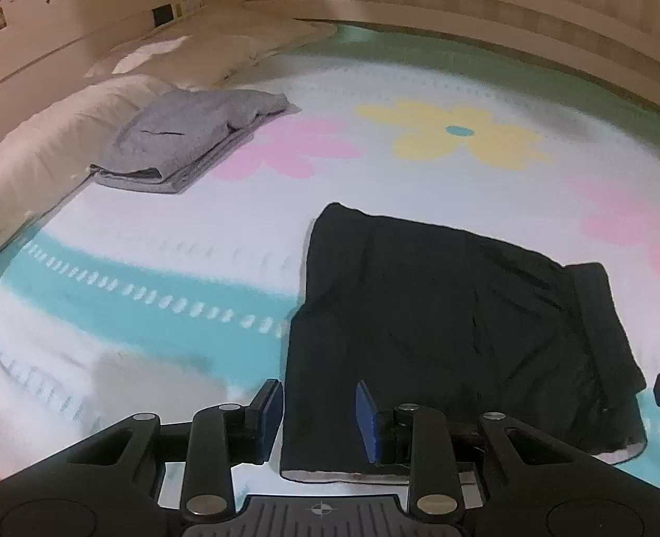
Prompt: Is pixel 394,327 nearer the camera than pixel 596,137, or is it the reverse? Tell me briefly.
Response: Should be pixel 394,327.

Prompt: Estimate the distance between the camera and pixel 520,364. Use millimetres. Tell me briefly.
Response: It's 253 millimetres away.

Prompt: If I'm looking through this camera, how far away is pixel 638,355? Use millimetres. Tell me briefly.
Response: The depth is 284 millimetres.

Prompt: Distance of pixel 546,345 from the lens? Use millimetres. Tell me briefly.
Response: 262 millimetres or so.

Prompt: i need the depth for pixel 26,199
Use millimetres. Tell me briefly.
Response: Estimated at 407 millimetres.

Prompt: Along the viewing direction, how far away is pixel 441,180? Use millimetres. Tell me briefly.
Response: 474 millimetres from the camera.

